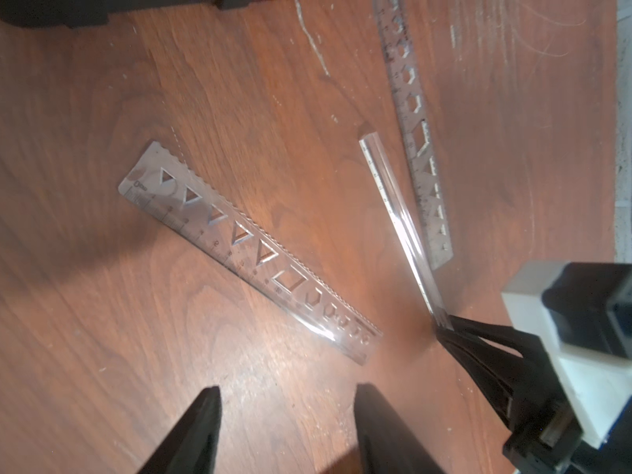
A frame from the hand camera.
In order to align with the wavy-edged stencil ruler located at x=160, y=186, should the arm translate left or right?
left

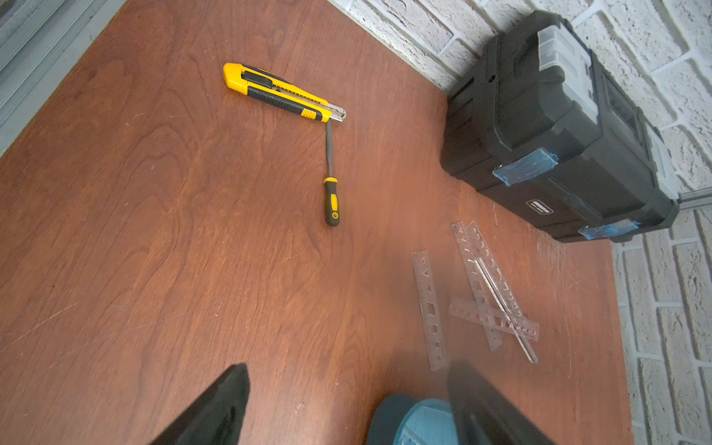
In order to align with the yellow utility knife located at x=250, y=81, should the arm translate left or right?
left

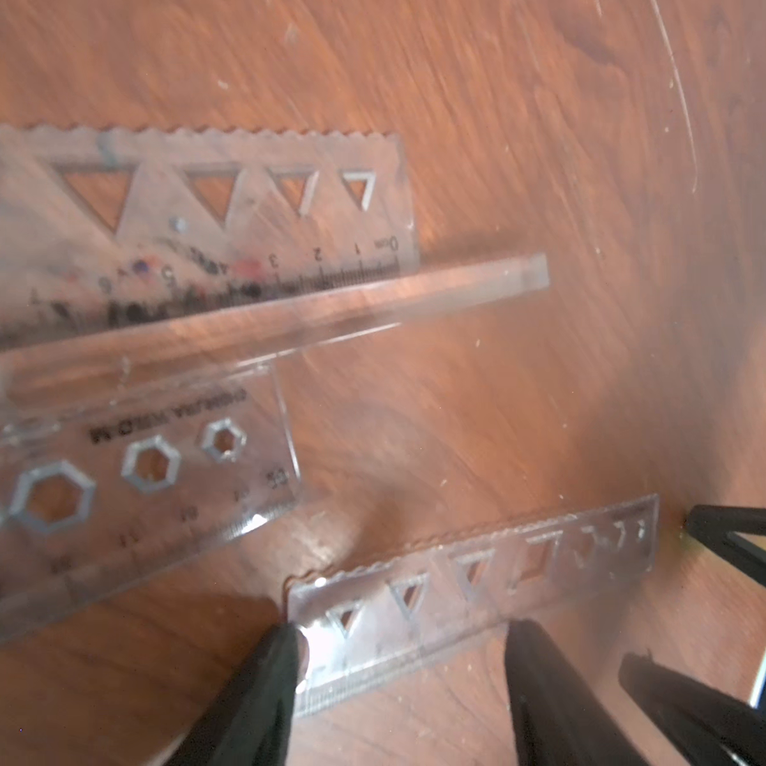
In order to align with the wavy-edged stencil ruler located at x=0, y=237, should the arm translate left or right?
left

